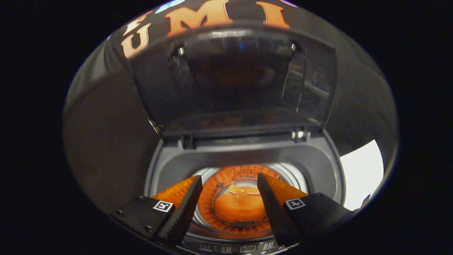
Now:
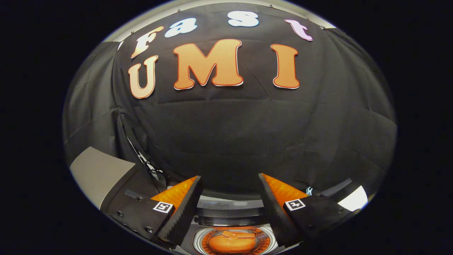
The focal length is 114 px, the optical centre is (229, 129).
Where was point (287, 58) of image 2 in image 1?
[273, 10]
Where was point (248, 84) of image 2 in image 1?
[238, 24]
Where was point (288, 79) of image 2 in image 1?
[278, 22]
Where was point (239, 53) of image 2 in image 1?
[226, 5]
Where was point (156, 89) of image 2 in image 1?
[151, 44]
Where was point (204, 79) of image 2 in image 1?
[196, 25]
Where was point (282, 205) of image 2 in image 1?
on the gripper
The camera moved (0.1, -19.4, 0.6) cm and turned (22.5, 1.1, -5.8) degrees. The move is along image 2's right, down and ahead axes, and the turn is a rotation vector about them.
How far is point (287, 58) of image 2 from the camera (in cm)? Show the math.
Match in image 1: (273, 10)
Lens distortion: too large to triangulate
Estimated depth ≈ 43.6 cm
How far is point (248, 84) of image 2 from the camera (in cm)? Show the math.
Match in image 1: (238, 24)
Lens distortion: too large to triangulate
Estimated depth ≈ 51.6 cm
